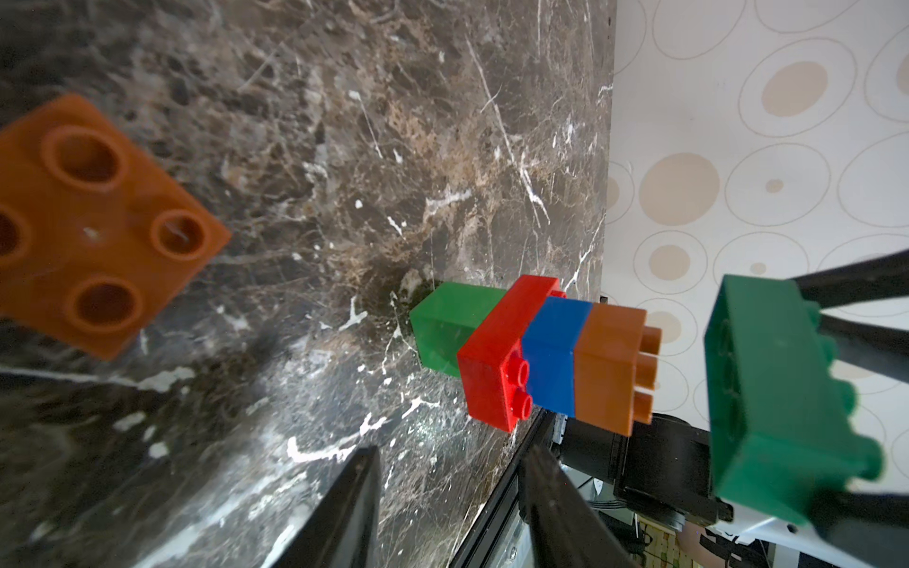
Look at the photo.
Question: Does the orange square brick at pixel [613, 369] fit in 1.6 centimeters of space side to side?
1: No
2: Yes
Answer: 1: No

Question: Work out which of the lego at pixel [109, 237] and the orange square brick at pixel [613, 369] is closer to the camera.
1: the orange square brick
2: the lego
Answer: 2: the lego

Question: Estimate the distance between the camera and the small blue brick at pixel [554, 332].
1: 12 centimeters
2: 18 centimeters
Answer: 1: 12 centimeters

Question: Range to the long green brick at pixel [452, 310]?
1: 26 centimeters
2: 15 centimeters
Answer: 2: 15 centimeters

